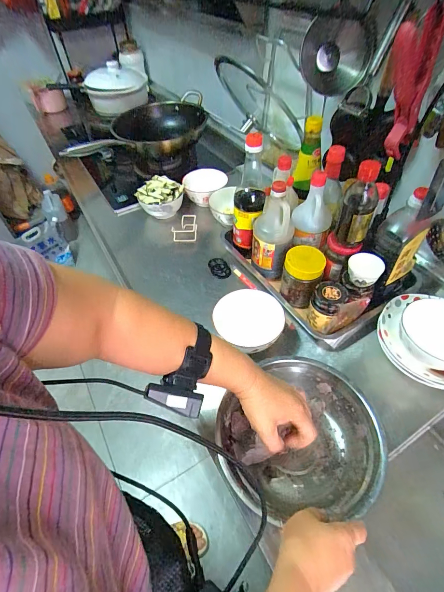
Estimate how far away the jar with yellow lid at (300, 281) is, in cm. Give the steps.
Edges: (310, 246), (293, 307)
True size ≈ 13.3 cm
Apparent size = √((310 - 293)² + (307 - 246)²) = 63 px
Focal length ≈ 310 px
Depth = focal length × true size / apparent size = 310 × 13.3 / 63 = 65.4 cm
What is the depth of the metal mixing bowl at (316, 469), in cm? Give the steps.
Edges: (215, 441), (385, 441)
True size ≈ 26.3 cm
Apparent size = 385 - 215 = 170 px
Depth = focal length × true size / apparent size = 310 × 26.3 / 170 = 48.0 cm
